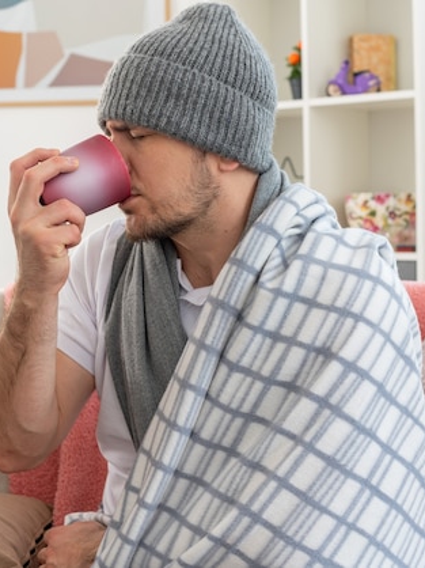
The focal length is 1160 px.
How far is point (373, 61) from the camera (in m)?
3.531
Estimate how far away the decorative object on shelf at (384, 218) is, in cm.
344.3
